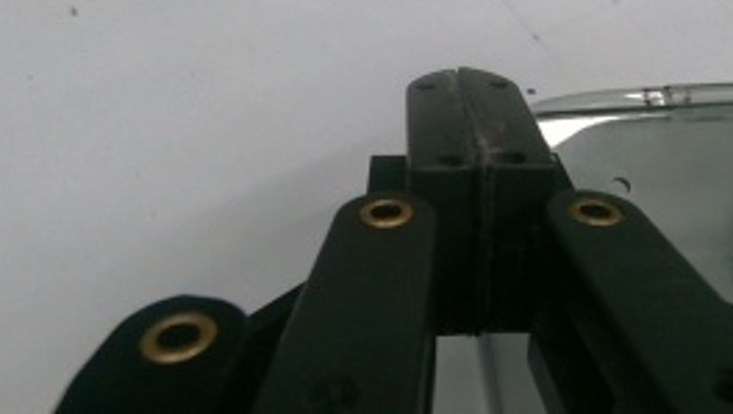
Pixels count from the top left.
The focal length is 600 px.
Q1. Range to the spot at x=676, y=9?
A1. 6.8 in

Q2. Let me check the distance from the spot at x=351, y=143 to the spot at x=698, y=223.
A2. 3.4 in

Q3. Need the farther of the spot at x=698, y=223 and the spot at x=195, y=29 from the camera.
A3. the spot at x=195, y=29

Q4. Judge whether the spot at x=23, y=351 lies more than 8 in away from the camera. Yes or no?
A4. no

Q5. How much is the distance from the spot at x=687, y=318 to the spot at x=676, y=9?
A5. 5.9 in

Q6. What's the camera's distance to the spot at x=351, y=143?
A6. 6.1 in

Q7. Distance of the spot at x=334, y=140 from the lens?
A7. 6.1 in

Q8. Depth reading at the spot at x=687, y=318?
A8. 2.3 in

